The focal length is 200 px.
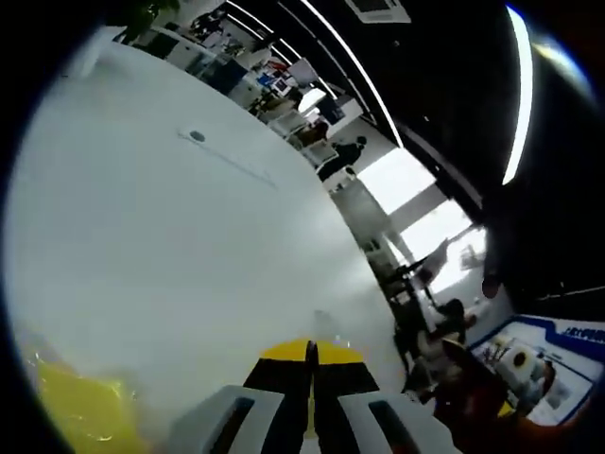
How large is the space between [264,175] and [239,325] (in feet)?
1.262

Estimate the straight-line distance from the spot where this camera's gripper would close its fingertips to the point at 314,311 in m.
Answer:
0.194

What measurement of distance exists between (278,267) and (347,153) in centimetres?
336.3

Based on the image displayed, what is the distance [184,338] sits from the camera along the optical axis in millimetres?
133

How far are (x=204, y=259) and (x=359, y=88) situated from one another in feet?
19.805

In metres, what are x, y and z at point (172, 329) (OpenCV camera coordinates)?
(-0.119, 0.069, 0.128)

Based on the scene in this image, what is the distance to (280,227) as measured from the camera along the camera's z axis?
38.2 cm

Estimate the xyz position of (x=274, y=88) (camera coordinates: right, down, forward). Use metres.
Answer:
(-0.596, -2.459, 2.323)

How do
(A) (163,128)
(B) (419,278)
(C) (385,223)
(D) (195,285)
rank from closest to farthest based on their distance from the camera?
(D) (195,285), (A) (163,128), (B) (419,278), (C) (385,223)

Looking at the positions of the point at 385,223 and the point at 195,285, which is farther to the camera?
the point at 385,223

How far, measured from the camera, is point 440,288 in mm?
3485

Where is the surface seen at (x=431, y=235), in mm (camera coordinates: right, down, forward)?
(2787, -299, 4129)

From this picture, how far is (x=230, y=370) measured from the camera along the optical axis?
14.8 centimetres

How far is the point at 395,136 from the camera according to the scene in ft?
14.477

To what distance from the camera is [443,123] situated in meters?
2.520

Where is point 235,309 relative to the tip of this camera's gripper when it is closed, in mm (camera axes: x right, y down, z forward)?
(-81, 16, 74)

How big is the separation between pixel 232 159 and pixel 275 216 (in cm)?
16.4

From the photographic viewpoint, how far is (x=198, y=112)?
0.369 meters

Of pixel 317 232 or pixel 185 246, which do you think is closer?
pixel 185 246

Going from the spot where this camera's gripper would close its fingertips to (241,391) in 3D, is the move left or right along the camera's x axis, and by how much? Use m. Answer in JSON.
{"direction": "left", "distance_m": 0.023}

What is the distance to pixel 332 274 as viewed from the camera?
0.449 m

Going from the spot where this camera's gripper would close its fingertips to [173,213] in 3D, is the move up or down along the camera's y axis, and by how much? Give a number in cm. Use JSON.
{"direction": "up", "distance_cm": 9.1}

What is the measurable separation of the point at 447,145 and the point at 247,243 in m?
4.378

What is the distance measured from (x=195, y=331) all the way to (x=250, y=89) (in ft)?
10.064

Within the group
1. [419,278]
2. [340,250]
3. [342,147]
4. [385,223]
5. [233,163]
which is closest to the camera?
[233,163]

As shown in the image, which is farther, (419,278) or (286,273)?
(419,278)

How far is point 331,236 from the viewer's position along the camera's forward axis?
60.1 cm
